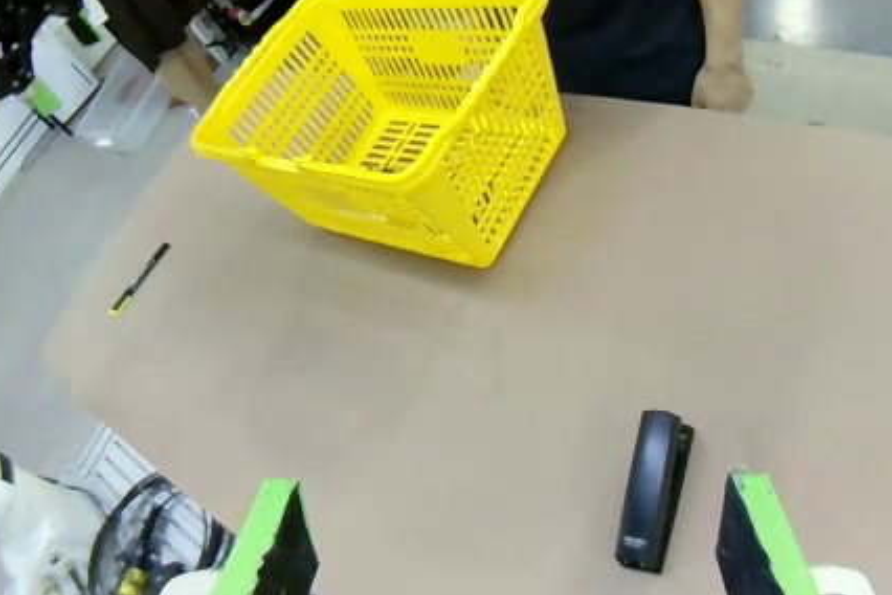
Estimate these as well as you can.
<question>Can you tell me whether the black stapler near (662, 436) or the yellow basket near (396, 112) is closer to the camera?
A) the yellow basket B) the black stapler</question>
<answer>B) the black stapler</answer>
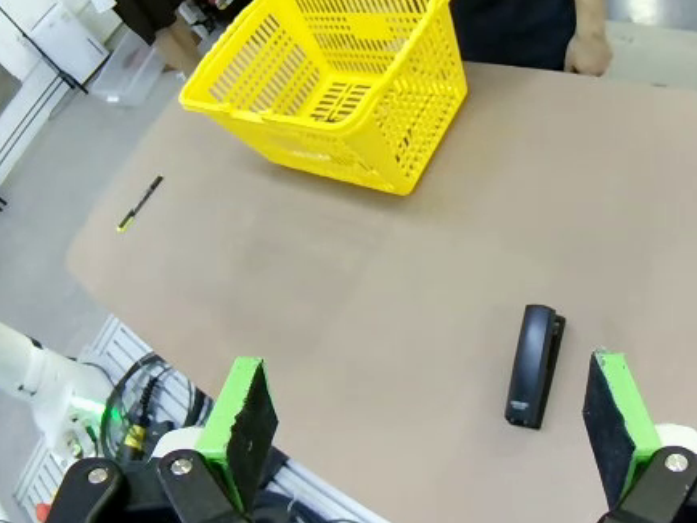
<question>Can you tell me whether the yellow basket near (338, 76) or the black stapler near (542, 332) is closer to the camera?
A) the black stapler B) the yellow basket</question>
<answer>A) the black stapler</answer>
